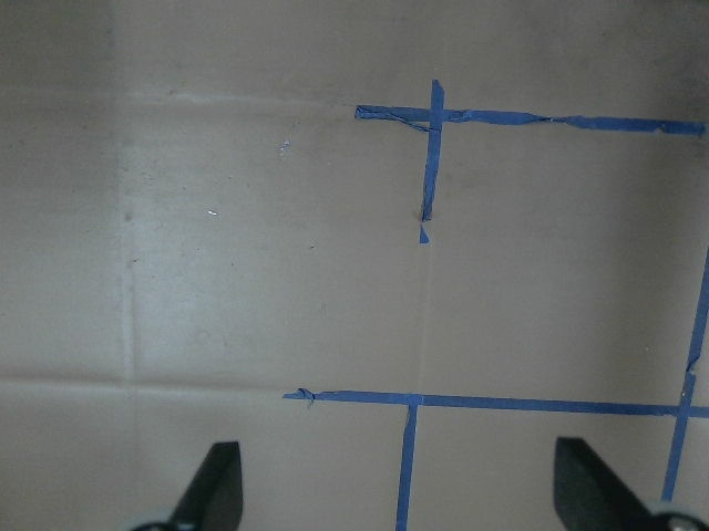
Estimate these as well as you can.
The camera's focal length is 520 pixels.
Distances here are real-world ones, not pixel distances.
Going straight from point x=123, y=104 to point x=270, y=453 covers 12.6 inches.
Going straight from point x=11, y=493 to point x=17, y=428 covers 2.7 inches.
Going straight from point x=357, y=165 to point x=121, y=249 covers 8.1 inches.
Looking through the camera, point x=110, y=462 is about 18.3 inches away.
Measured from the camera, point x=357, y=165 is 16.3 inches away.
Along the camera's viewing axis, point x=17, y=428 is 18.0 inches out.
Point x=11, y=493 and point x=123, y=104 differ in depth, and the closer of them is point x=123, y=104.
